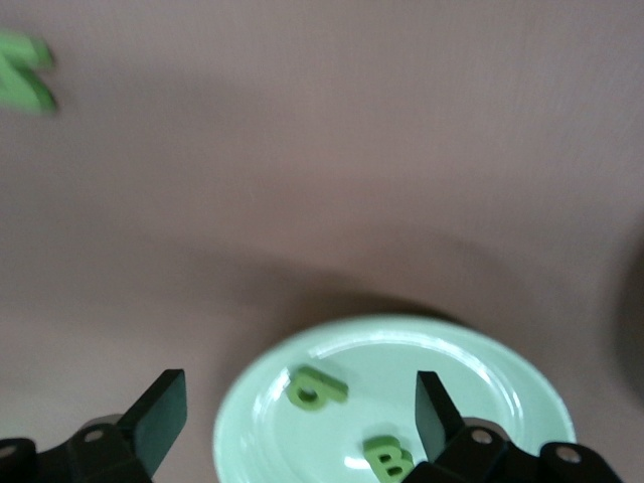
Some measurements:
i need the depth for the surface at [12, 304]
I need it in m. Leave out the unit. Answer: 0.231
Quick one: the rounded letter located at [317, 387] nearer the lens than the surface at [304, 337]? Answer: No
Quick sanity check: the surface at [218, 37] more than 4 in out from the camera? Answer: Yes
